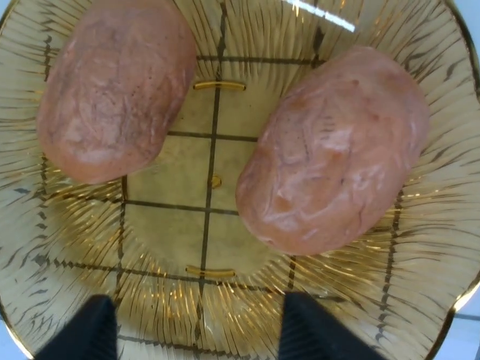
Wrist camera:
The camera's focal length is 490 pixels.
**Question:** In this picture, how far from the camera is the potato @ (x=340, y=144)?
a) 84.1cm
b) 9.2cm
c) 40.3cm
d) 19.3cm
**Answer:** d) 19.3cm

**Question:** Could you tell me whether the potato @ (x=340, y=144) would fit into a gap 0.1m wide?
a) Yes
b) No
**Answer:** a) Yes

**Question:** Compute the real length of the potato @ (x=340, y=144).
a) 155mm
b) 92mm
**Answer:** b) 92mm

